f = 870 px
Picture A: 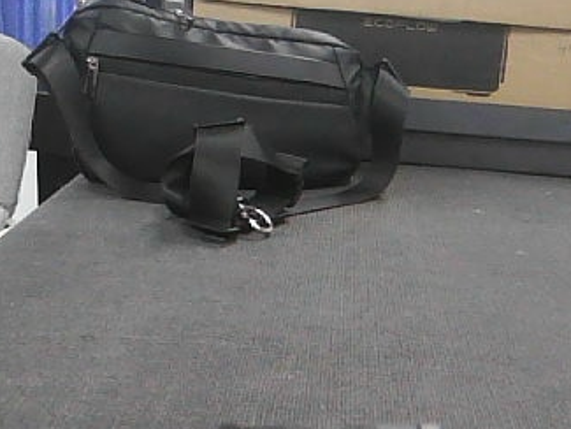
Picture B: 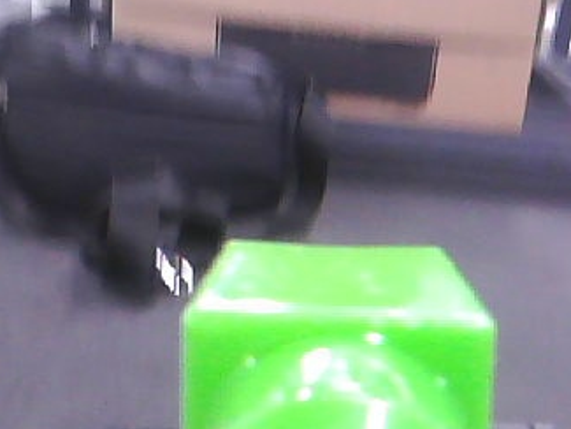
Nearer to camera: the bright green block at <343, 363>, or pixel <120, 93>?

The bright green block at <343, 363>.

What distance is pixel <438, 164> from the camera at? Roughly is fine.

95cm.

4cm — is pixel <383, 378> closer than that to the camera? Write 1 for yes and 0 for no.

0

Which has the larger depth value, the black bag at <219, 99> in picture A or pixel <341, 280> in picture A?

The black bag at <219, 99> in picture A.

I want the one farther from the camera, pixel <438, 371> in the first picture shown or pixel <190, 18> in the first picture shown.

Pixel <190, 18> in the first picture shown.

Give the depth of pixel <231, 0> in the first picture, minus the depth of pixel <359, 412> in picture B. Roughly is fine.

88cm.

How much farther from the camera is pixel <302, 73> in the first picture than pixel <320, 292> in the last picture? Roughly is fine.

74cm.

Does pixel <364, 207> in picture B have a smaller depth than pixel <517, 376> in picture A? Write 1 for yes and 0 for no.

0

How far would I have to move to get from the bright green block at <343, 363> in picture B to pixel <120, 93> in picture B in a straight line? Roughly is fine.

73cm.

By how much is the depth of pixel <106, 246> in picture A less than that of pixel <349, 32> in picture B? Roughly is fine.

25cm.

